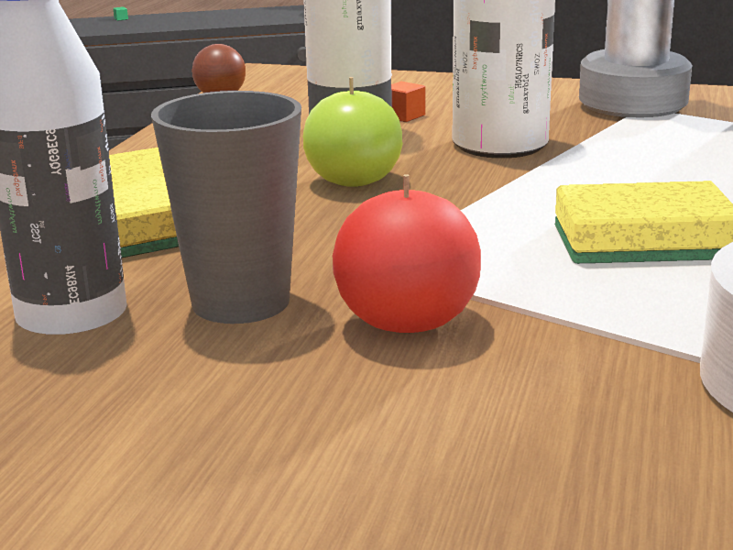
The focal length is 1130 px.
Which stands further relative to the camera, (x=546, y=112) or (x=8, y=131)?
(x=546, y=112)

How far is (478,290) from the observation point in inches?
21.94

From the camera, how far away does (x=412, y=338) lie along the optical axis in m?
0.518

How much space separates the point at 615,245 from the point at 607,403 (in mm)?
139

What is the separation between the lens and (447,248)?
0.490 meters

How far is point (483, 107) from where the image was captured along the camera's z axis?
2.427 ft

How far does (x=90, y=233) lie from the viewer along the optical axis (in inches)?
20.36

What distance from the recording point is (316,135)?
68.3cm

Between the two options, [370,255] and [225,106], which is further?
[225,106]

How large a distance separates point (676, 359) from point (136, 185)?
32.0 cm

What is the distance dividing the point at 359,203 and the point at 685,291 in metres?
0.213

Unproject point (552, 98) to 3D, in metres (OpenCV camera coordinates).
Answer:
(0.146, -0.139, 0.888)

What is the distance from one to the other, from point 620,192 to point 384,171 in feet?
0.504

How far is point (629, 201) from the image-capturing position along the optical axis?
598mm

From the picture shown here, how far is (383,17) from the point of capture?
2.524 feet

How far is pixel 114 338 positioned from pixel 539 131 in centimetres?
34.9

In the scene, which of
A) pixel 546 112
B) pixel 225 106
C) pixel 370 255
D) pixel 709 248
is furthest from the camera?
pixel 546 112

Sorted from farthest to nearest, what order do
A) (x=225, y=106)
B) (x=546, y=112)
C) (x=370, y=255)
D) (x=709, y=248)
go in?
(x=546, y=112) > (x=709, y=248) > (x=225, y=106) > (x=370, y=255)

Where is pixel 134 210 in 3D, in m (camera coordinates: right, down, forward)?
(-0.125, -0.035, 0.608)

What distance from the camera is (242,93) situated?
54.6cm

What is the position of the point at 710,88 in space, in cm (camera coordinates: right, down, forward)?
(27.7, -15.0, 90.6)

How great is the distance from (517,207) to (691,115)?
24.5 cm
